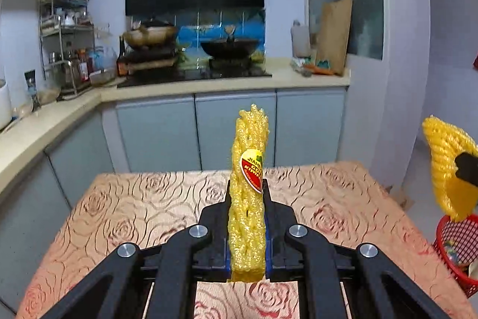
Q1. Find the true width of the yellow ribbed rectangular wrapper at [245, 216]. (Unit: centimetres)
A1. 1.2 centimeters

